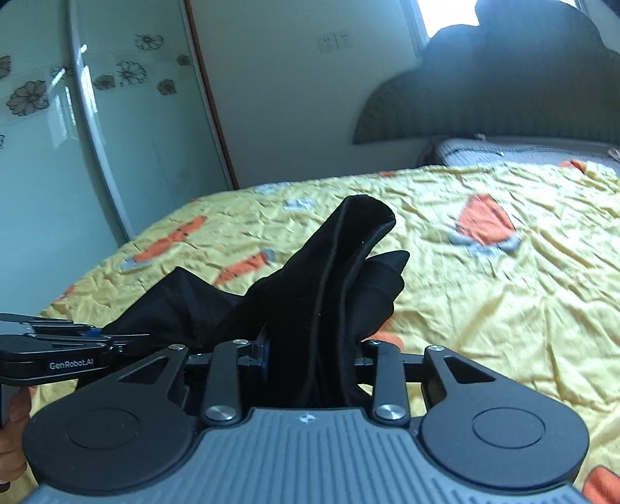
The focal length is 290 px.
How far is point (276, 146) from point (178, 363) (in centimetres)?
151.1

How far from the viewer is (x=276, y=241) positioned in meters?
0.445

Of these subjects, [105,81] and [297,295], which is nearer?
[297,295]

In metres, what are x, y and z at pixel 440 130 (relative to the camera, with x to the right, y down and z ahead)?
(0.597, -0.582, 1.111)

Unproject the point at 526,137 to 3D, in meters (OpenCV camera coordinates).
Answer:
(1.000, -0.562, 0.952)

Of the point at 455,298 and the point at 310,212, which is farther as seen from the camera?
the point at 310,212

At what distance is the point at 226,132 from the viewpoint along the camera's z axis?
1.480 meters

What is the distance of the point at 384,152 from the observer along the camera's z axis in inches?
50.16

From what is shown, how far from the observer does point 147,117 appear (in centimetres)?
101.0

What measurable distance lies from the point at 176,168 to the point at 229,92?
536 millimetres

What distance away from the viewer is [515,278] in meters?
0.243

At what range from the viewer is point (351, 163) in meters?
1.359

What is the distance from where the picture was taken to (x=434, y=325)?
8.86 inches

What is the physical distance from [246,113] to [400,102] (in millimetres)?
794

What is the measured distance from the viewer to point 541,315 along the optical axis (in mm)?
191

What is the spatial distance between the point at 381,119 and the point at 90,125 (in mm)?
1217

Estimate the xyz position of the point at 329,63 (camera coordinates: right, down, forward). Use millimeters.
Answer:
(107, -923, 1136)

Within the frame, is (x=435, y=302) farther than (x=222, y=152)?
No

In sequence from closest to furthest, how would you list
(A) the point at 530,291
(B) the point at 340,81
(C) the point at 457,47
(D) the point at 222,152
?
(A) the point at 530,291 < (C) the point at 457,47 < (B) the point at 340,81 < (D) the point at 222,152

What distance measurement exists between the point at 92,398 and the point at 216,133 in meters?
1.642

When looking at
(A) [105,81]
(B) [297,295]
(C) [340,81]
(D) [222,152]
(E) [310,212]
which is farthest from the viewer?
(D) [222,152]

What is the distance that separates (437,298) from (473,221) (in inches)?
7.18

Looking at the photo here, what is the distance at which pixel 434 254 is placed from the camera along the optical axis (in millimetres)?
316
